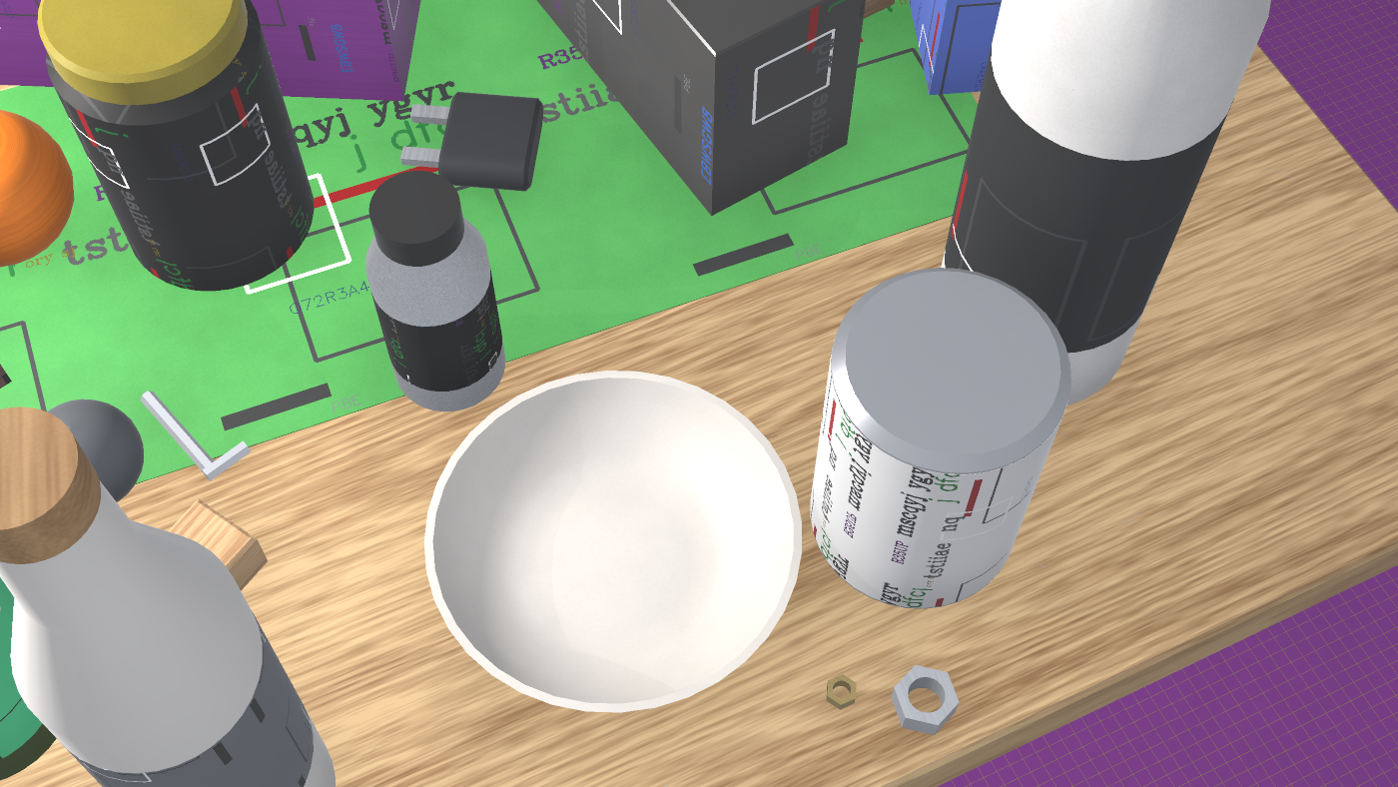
(1) Camera distance of the nut located at 932,683? [centimetres]
Solution: Approximately 58.3 cm
(2) Is the gap between the camera and the bottle located at 433,294 smaller than 100 cm? True or false?
Solution: True
(3) I'm checking: the bowl located at 613,541 further than 30 cm from the camera? True or false?
Solution: True
(4) Less than 30 cm from the camera: is that where the spot at pixel 381,133 is? True or false?
Solution: False
(5) Depth of the spot at pixel 66,587 from the viewer? [centimetres]
Solution: Approximately 38.9 cm
